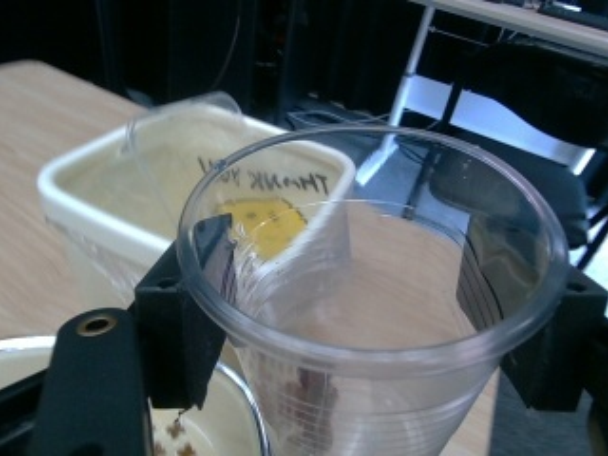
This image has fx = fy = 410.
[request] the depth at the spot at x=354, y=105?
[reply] Roughly 2207 millimeters
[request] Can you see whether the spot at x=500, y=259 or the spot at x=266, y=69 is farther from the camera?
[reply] The spot at x=266, y=69
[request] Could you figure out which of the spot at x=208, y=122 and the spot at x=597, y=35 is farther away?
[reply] The spot at x=597, y=35
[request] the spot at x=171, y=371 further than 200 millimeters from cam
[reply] No
